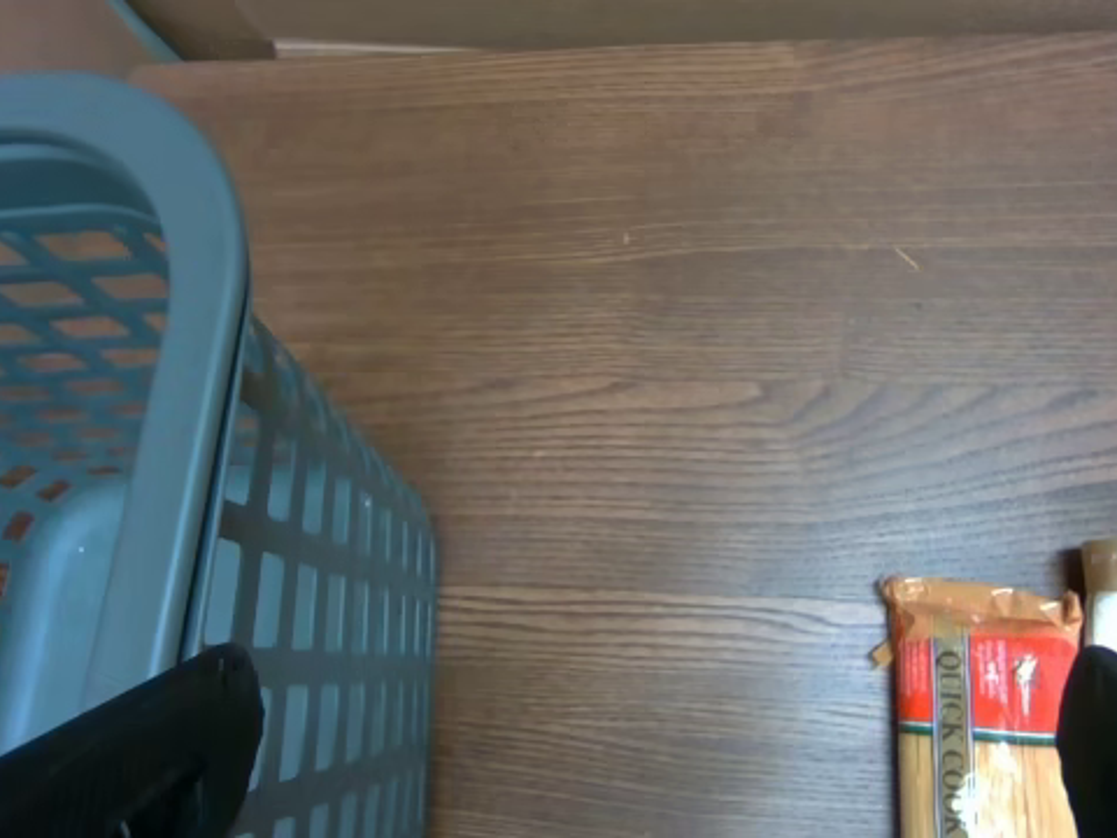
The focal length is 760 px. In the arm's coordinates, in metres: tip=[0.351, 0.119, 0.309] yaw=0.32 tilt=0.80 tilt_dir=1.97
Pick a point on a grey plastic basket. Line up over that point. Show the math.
Grey plastic basket: at (157, 510)
Where the gripper would land: (695, 692)
Error right in the image ~ -0.100 m
Error up in the image ~ 0.033 m
Image right, in the arm's axes = (cos(yaw), sin(yaw)) = (cos(0.32), sin(0.32)) = (0.949, 0.315)
Image up, in the arm's axes = (-sin(yaw), cos(yaw)) = (-0.315, 0.949)
Move = error right * image right + error up * image up = -0.100 * (0.949, 0.315) + 0.033 * (-0.315, 0.949) = (-0.105, 0.000) m
Target = tip + move = (0.351, 0.119) + (-0.105, 0.000) = (0.246, 0.119) m
Length of the move = sqrt((-0.105)**2 + 0.000**2) = 0.105 m
Lined up before moving (within 0.02 m)? 0.105 >= 0.02, so no
